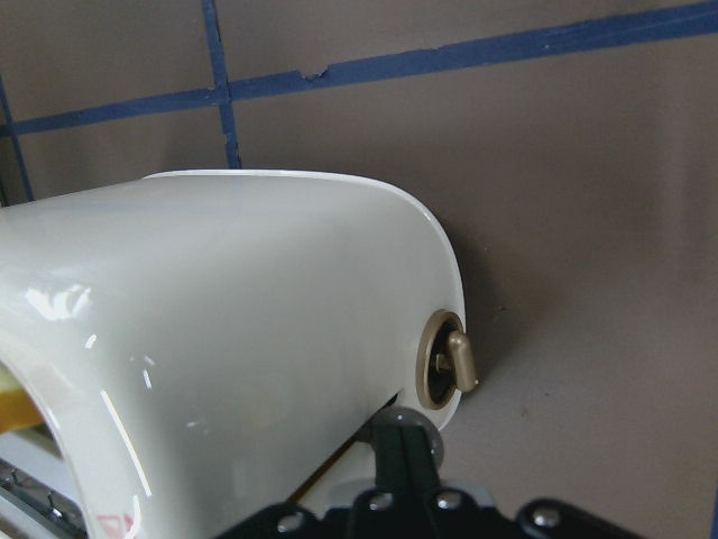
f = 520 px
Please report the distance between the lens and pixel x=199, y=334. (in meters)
0.131
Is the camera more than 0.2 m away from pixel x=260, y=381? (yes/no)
no
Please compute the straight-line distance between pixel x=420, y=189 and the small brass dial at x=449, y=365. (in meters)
0.084
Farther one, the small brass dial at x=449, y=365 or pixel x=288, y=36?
pixel x=288, y=36
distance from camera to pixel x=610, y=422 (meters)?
0.223
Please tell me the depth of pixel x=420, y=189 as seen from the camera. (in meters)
0.238
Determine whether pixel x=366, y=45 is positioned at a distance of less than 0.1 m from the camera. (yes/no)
no
